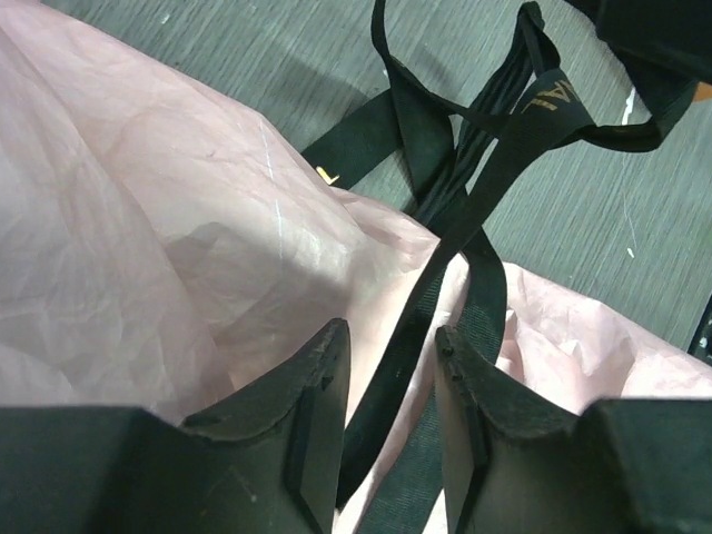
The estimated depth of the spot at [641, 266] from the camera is 12 inches.
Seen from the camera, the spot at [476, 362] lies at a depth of 4 inches.
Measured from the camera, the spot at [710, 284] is 13 inches away.
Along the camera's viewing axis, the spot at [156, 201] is 5 inches out.
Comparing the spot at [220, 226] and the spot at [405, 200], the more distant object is the spot at [405, 200].
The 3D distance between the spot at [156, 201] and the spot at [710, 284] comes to 15 inches.
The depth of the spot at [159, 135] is 5 inches.
